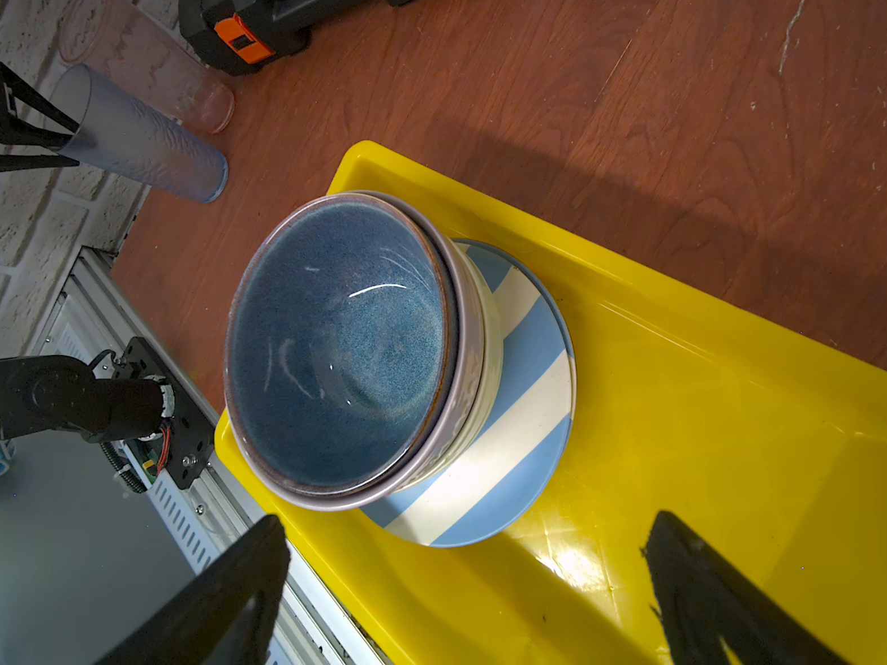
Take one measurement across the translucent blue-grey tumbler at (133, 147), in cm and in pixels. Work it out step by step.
Physical span ≈ 7.3 cm
Opposite edges: (117, 173), (156, 111)
Span in pixels = sqrt((156 - 117)^2 + (173 - 111)^2) = 73 px
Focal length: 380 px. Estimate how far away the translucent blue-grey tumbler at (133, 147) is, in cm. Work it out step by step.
Distance from the camera = focal length * physical span / span in pixels = 380 * 7.3 / 73 = 38.0 cm
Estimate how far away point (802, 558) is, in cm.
20.9
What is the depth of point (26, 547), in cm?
53.1
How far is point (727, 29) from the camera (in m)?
0.281
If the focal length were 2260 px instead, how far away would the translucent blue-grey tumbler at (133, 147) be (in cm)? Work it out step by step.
Distance from the camera = focal length * physical span / span in pixels = 2260 * 7.3 / 73 = 226.0 cm
